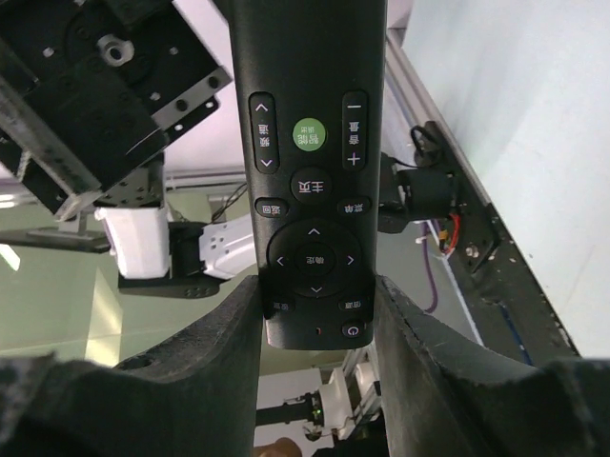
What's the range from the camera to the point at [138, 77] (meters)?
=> 0.201 m
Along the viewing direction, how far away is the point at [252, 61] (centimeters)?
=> 10.2 cm
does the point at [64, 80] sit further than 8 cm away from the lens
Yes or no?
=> yes
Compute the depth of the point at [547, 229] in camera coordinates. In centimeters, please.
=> 34.6 cm
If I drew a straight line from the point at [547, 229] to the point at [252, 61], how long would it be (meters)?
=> 0.334 m
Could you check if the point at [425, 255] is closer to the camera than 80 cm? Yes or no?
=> yes
